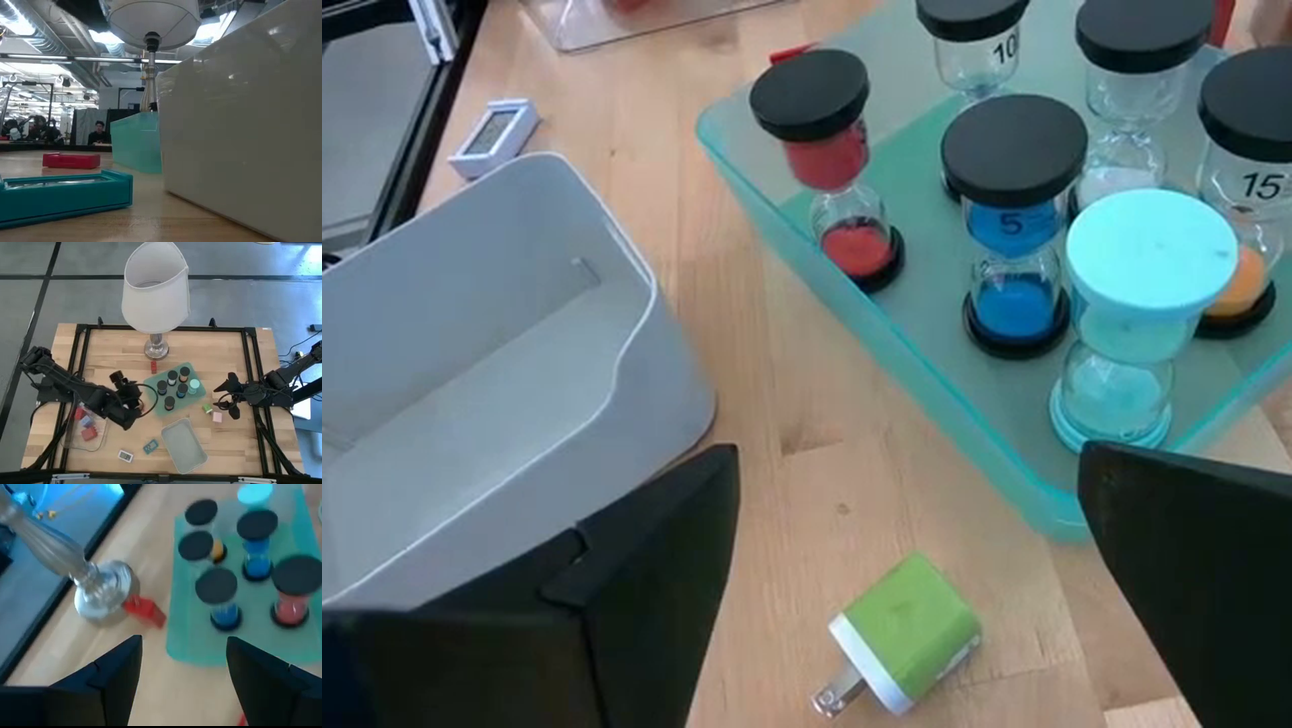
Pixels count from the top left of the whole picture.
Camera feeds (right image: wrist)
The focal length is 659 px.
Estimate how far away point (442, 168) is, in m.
0.463
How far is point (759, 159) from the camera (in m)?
0.335
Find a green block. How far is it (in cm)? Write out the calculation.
Position in the image: (900, 632)
Edge pixels: (856, 677), (957, 590)
Size in the image = √((957 - 856)² + (677 - 590)²) = 133 px
Physical size ≈ 4.0 cm
Depth = focal length · physical size / size in the image = 659 · 4.0 / 133 = 19.8 cm
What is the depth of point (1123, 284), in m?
0.174
